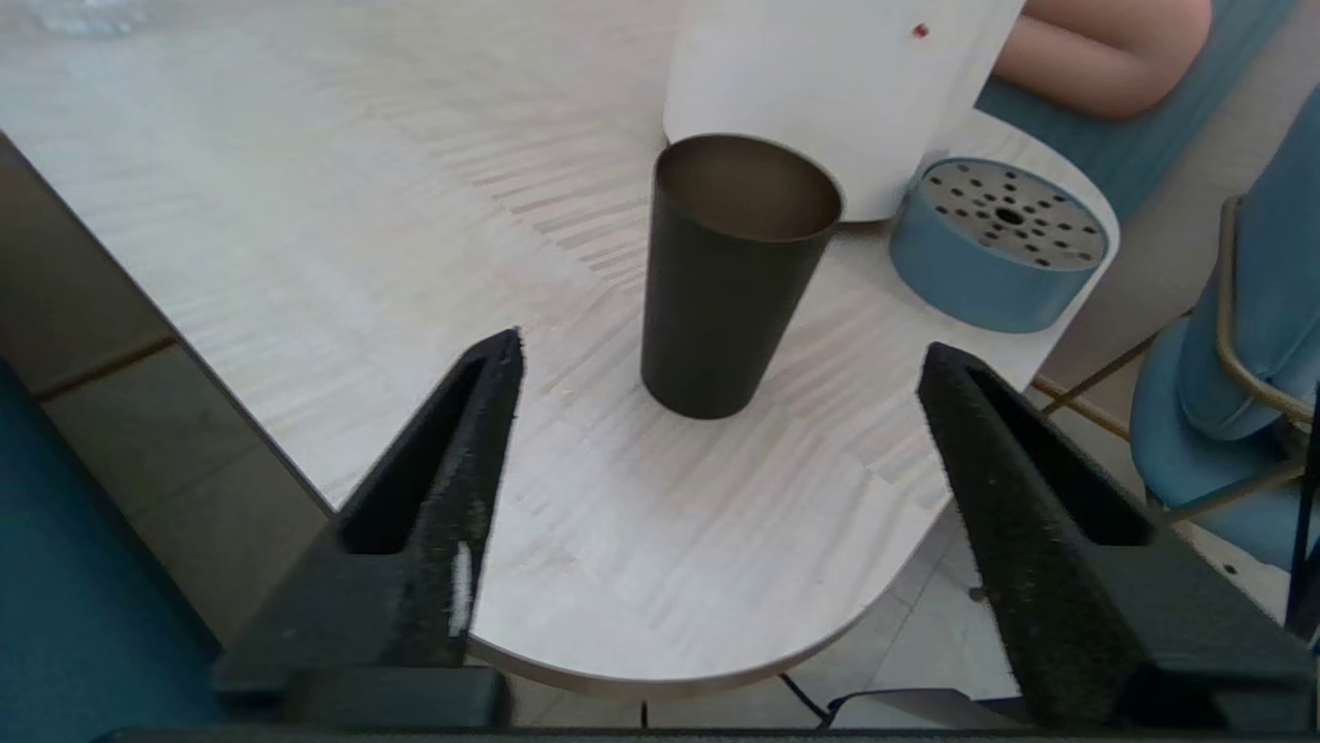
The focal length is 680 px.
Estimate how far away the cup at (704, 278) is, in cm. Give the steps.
True size ≈ 12.9 cm
Edge pixels: (650, 390), (771, 143)
Size in pixels = √((771 − 650)² + (390 − 143)²) = 275 px
Distance from the camera = focal length × true size / size in pixels = 680 × 12.9 / 275 = 31.9 cm
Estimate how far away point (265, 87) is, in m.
0.520
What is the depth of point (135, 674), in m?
0.480
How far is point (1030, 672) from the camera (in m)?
0.090
